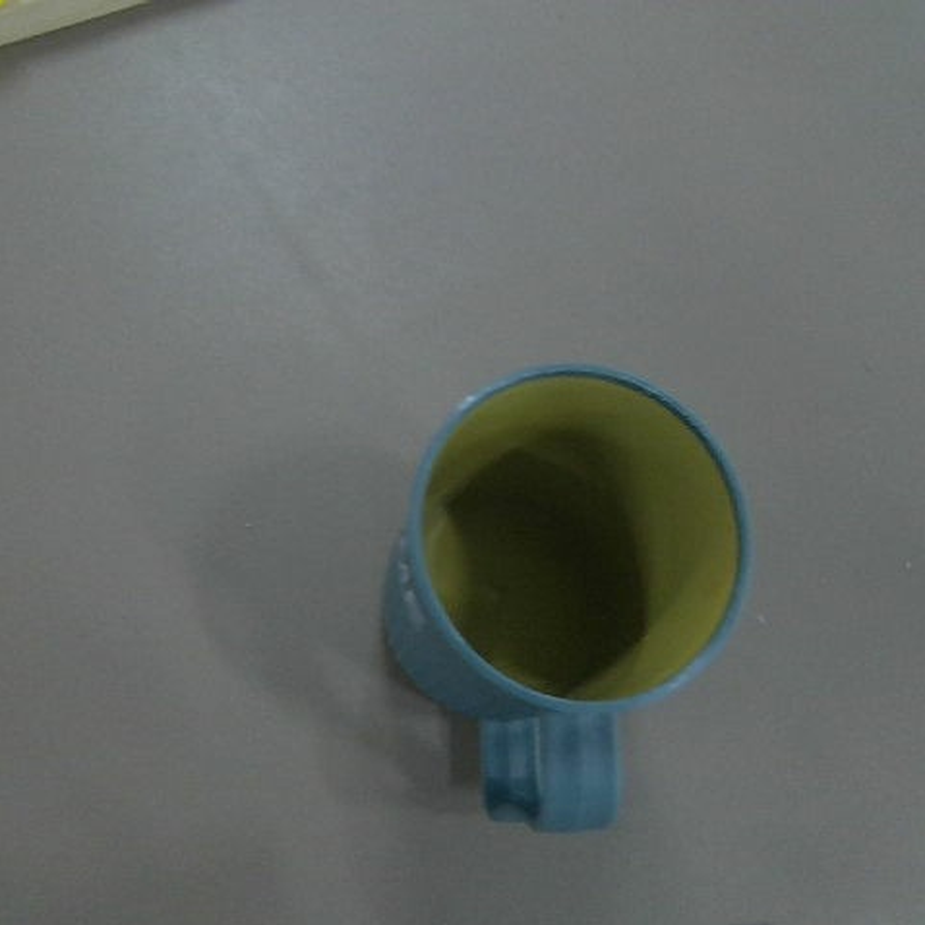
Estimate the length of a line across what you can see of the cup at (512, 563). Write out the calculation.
Real span: about 7.4 cm
Opposite edges: (411, 500), (691, 676)
Span in the image = sqrt((691 - 411)^2 + (676 - 500)^2) = 331 px
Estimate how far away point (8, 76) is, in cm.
33.8
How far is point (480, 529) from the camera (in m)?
0.302
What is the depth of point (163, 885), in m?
0.256
